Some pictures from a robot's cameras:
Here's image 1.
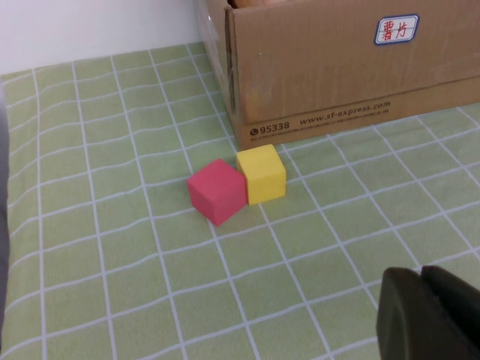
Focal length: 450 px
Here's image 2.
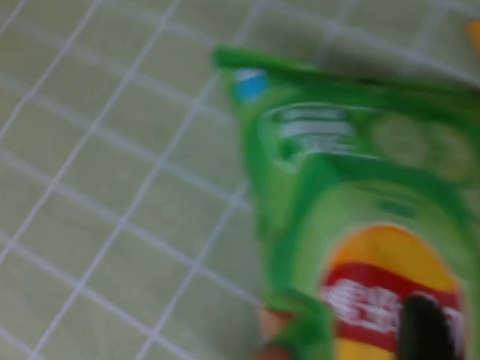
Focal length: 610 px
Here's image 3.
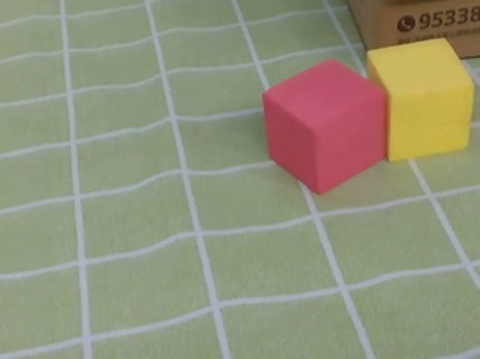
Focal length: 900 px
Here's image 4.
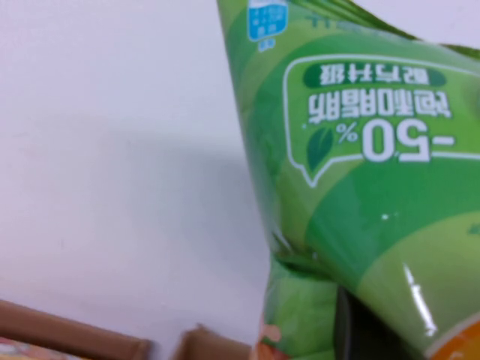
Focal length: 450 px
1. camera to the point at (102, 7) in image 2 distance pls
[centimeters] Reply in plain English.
I'd say 37.4 centimeters.
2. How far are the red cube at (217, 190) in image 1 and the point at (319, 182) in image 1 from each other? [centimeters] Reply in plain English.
roughly 10.8 centimeters
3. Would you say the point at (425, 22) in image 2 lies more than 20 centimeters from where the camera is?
yes
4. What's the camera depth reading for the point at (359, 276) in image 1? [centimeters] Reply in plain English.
Roughly 36.4 centimeters.
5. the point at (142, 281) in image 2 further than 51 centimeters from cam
no
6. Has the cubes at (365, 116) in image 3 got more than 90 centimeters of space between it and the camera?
no
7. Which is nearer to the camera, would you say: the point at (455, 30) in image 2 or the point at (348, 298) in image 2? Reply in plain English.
That's the point at (348, 298) in image 2.
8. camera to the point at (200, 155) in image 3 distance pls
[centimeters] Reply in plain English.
Somewhere near 40.9 centimeters.
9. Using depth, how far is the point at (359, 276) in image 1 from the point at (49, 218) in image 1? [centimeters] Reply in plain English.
My estimate is 28.0 centimeters.
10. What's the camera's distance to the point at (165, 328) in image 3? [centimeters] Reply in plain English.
Looks like 33.1 centimeters.
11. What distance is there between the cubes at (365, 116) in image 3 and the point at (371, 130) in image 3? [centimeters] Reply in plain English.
Straight line: 0.9 centimeters.
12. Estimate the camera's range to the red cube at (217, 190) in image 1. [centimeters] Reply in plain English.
38.4 centimeters or so.
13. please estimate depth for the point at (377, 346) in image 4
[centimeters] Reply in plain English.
Depth: 8.4 centimeters.
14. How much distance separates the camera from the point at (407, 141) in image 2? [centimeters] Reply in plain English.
Maybe 25.1 centimeters.
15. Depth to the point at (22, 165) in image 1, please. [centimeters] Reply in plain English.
Approximately 48.3 centimeters.
